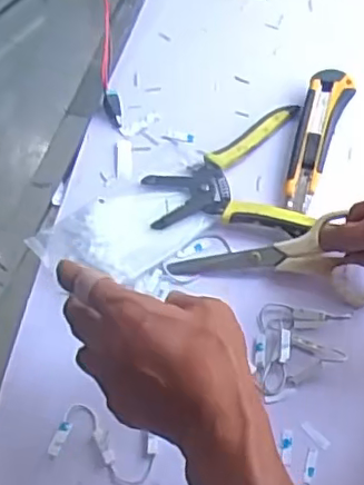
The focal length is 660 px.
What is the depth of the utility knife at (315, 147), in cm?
58.8
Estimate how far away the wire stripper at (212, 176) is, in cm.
57.4
